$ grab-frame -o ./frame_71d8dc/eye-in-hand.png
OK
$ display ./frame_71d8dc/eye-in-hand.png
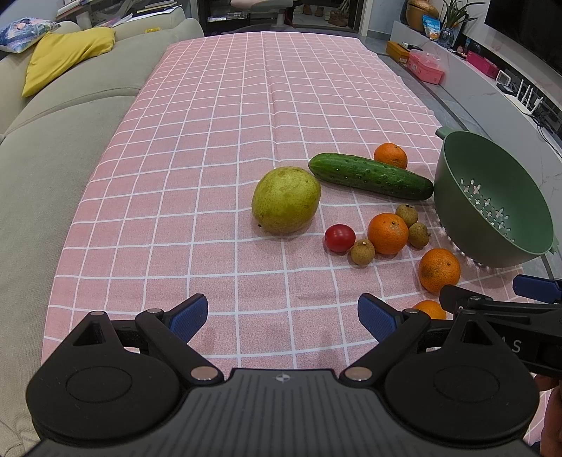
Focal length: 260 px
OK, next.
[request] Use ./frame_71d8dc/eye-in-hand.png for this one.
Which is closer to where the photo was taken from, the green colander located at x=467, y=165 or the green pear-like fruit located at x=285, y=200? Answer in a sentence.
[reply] Of the green colander located at x=467, y=165 and the green pear-like fruit located at x=285, y=200, the lower depth value goes to the green pear-like fruit.
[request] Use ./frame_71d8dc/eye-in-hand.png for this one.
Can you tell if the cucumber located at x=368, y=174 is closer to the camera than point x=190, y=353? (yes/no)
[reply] No.
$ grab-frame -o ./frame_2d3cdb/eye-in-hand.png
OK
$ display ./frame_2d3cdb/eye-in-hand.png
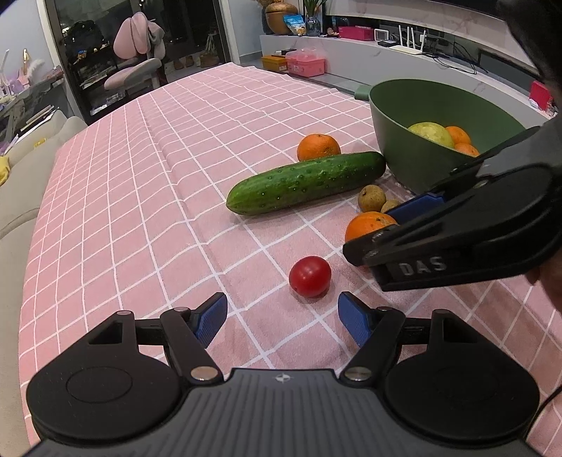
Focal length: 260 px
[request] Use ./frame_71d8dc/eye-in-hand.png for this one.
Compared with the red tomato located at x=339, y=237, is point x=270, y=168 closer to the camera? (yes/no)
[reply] No.
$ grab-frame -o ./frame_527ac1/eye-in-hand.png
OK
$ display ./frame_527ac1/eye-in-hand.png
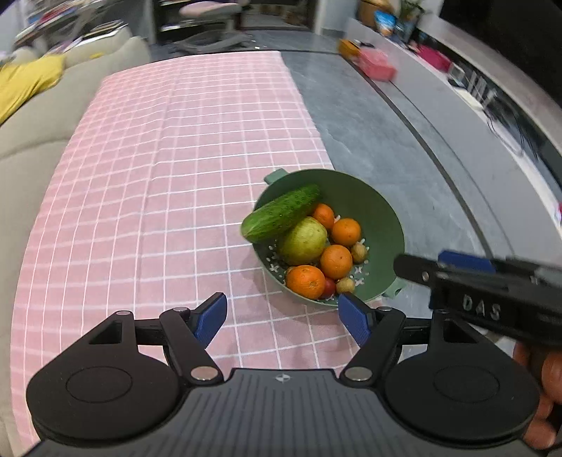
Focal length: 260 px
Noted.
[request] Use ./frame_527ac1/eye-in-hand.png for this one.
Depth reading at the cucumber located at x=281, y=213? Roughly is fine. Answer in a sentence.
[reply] Looking through the camera, the cucumber located at x=281, y=213 is about 31 cm away.
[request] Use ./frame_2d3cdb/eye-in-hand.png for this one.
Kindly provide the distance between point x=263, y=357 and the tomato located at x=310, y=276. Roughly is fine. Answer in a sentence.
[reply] The direct distance between point x=263, y=357 and the tomato located at x=310, y=276 works out to 6 cm.
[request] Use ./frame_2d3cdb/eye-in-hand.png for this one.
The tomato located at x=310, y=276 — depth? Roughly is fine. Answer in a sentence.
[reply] Looking through the camera, the tomato located at x=310, y=276 is about 18 cm away.
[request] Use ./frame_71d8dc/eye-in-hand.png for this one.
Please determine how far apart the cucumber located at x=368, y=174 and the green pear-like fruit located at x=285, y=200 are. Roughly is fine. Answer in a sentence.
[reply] The distance of the cucumber located at x=368, y=174 from the green pear-like fruit located at x=285, y=200 is about 12 cm.
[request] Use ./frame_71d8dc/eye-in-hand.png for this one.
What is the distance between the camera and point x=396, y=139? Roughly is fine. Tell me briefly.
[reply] The z-distance from the camera to point x=396, y=139 is 38 cm.
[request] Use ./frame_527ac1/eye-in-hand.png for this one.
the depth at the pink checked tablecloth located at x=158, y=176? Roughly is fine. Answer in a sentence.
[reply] The estimated depth of the pink checked tablecloth located at x=158, y=176 from the camera is 44 cm.
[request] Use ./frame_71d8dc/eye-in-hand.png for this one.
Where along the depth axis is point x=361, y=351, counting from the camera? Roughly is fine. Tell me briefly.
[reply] In camera coordinates, point x=361, y=351 has a depth of 21 cm.
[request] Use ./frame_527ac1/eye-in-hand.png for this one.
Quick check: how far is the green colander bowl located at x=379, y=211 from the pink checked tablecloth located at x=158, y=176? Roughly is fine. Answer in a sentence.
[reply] The real-world distance between the green colander bowl located at x=379, y=211 and the pink checked tablecloth located at x=158, y=176 is approximately 39 cm.
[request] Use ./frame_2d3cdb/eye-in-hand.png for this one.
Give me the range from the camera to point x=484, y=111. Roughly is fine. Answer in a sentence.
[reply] From where the picture was taken, point x=484, y=111 is about 23 cm away.
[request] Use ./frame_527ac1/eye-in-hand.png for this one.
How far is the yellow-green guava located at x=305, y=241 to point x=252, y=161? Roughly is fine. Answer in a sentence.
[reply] A straight line from the yellow-green guava located at x=305, y=241 to point x=252, y=161 would be 22 cm long.
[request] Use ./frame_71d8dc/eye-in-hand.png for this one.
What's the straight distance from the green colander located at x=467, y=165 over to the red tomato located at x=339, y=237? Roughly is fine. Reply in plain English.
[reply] Straight-line distance, the green colander located at x=467, y=165 to the red tomato located at x=339, y=237: 25 cm.
